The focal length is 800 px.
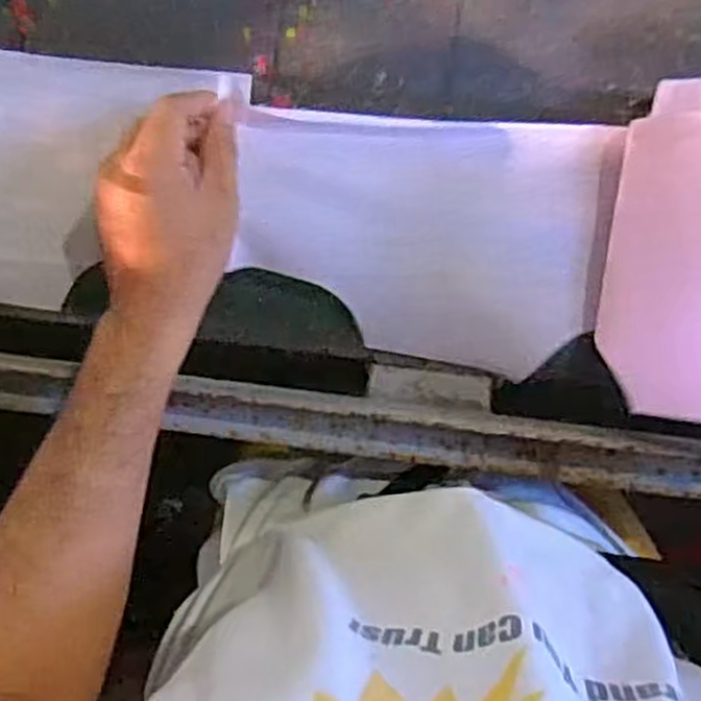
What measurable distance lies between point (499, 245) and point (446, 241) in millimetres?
31

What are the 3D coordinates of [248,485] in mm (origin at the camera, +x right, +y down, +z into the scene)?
(-80, 99, 606)

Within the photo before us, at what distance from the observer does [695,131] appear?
0.45m

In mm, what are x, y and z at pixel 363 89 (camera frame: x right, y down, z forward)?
(6, -165, 498)

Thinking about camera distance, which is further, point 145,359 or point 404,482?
point 404,482

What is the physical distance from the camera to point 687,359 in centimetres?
47.0

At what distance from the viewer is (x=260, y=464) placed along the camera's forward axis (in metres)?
0.63

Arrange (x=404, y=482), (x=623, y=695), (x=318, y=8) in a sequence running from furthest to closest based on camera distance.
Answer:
(x=404, y=482), (x=318, y=8), (x=623, y=695)

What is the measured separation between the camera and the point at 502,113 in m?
0.50

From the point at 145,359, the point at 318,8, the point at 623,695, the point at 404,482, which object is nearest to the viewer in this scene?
the point at 623,695

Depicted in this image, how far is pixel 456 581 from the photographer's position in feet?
1.36

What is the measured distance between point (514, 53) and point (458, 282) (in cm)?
14.4

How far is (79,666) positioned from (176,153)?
28.0cm

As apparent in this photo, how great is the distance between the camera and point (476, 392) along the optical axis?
1.776ft

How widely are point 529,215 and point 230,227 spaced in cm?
18.3

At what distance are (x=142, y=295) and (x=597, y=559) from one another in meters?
0.30

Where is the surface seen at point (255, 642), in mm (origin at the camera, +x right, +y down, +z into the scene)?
(-44, 126, 357)

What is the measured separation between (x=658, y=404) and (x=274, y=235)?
243 millimetres

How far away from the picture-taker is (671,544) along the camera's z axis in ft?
2.33

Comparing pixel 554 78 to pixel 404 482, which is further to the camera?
pixel 404 482

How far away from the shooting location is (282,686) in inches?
11.98

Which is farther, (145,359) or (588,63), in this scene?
(588,63)

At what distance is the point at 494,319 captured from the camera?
516 millimetres
